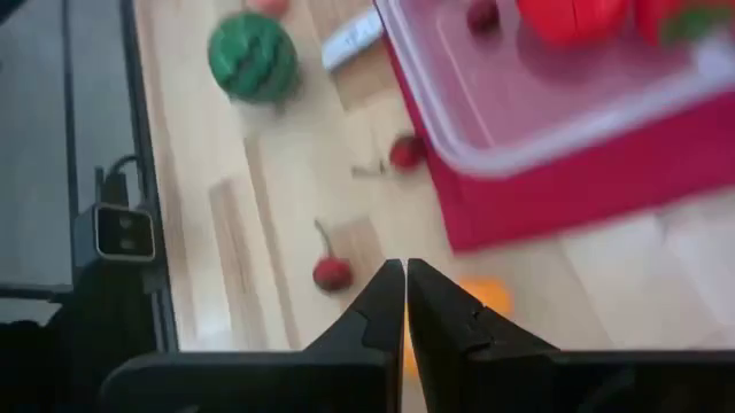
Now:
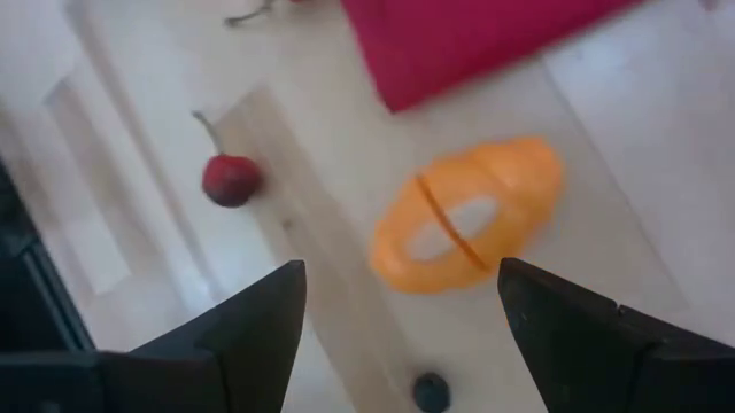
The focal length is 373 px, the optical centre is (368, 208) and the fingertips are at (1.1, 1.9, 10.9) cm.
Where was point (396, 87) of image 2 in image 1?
[462, 237]
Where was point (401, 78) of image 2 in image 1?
[469, 233]
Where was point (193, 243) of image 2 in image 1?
[287, 312]
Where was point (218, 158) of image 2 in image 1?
[329, 258]
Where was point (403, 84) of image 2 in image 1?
[468, 236]
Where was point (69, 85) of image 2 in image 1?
[230, 187]
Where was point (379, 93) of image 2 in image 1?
[449, 239]
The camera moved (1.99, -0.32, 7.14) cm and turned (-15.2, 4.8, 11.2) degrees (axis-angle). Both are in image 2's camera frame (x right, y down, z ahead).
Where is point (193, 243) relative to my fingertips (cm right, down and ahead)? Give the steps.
Same point in image 1: (287, 312)
Lens distortion: small
Corrected for the turn = (287, 312) rotated by (15.2, -4.8, -11.2) degrees = (270, 228)
Parallax in x = 270 - 193 = 77 px
Pixels from centre = 270 - 368 = -98 px
Depth = (focal length * move right - pixels from centre * move ahead) / parallax = (373 * 1.99 - (-98) * 7.14) / 77 = (742.27 - (-699.72)) / 77 = 1441.99 / 77 = 18.7 cm
Right of the camera = (x - centre x) * depth / focal length = (193 - 368) * 18.7 / 373 = -8.8 cm
Down from the camera = (y - centre y) * depth / focal length = (243 - 208) * 18.7 / 373 = 1.8 cm
From the fingertips = (right, down, depth) - fingertips = (-8.8, 1.8, 18.7) - (1.1, 1.9, 10.9) = (-9.9, -0.1, 7.8) cm
If I closed now, would that point be between the fingertips? no
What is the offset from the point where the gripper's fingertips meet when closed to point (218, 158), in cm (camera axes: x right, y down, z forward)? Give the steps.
Same point in image 1: (329, 258)
Lens distortion: small
Corrected for the turn = (329, 258) rotated by (15.2, -4.8, -11.2) degrees = (298, 169)
Parallax in x = 298 - 218 = 80 px
Pixels from centre = 298 - 368 = -70 px
Depth = (focal length * move right - pixels from centre * move ahead) / parallax = (373 * 1.99 - (-70) * 7.14) / 80 = (742.27 - (-499.8)) / 80 = 1242.07 / 80 = 15.5 cm
Right of the camera = (x - centre x) * depth / focal length = (218 - 368) * 15.5 / 373 = -6.2 cm
Down from the camera = (y - centre y) * depth / focal length = (158 - 208) * 15.5 / 373 = -2.1 cm
From the fingertips = (right, down, depth) - fingertips = (-6.2, -2.1, 15.5) - (1.1, 1.9, 10.9) = (-7.3, -4.0, 4.6) cm
If I closed now, would that point be between the fingertips? no
